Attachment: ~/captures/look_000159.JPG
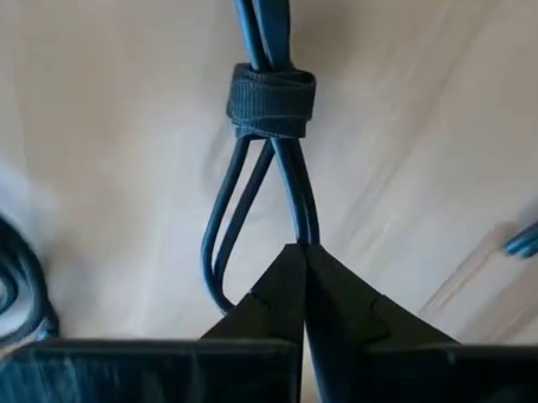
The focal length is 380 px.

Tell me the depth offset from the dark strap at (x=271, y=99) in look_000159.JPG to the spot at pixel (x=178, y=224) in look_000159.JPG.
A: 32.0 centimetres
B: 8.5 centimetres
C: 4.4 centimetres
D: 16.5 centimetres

C

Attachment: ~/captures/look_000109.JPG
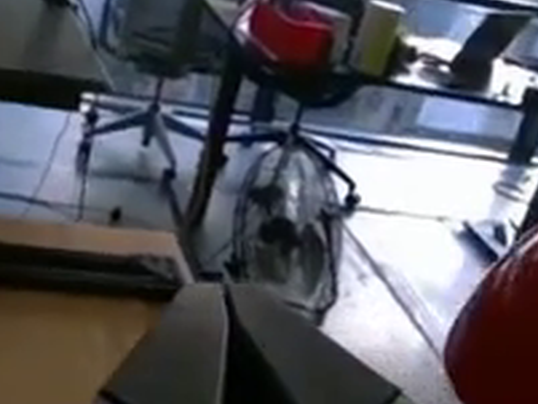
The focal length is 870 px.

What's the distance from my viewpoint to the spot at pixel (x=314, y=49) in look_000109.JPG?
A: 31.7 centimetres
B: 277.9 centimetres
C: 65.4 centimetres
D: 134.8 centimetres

B

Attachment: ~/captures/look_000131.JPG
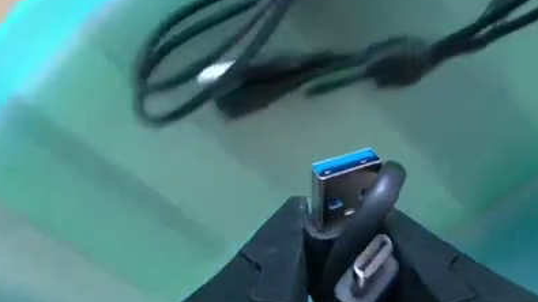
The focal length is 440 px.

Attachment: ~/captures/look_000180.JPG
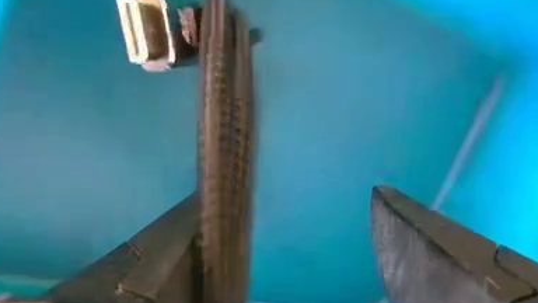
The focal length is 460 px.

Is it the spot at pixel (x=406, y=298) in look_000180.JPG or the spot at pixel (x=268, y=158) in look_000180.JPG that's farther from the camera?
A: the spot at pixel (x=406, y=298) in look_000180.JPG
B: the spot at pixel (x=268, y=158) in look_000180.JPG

B

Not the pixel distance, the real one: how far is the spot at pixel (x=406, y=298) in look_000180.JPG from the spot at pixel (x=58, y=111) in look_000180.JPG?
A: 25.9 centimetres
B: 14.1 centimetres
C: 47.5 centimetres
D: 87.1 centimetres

B

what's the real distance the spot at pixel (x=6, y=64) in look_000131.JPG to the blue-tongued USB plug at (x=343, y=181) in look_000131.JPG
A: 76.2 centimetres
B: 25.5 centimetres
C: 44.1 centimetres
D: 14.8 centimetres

D

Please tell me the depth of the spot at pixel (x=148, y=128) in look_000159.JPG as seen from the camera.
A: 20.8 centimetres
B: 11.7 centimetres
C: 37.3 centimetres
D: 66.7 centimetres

B

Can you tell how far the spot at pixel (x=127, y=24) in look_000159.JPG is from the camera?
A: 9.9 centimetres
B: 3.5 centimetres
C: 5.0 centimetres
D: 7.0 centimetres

A

